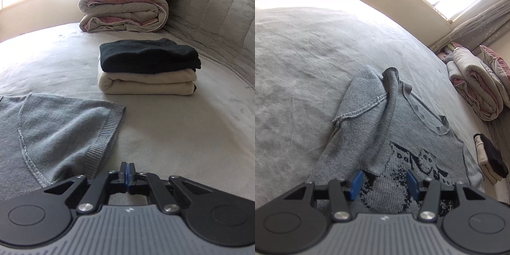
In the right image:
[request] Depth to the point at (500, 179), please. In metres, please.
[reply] 0.453 m
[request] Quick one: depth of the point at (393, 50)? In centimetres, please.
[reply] 50.7 cm
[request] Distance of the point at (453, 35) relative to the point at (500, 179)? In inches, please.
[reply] 80.3 in
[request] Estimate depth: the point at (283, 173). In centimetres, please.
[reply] 11.5 cm
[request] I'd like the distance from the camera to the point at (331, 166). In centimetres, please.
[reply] 14.7 cm
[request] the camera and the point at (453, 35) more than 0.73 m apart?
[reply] yes
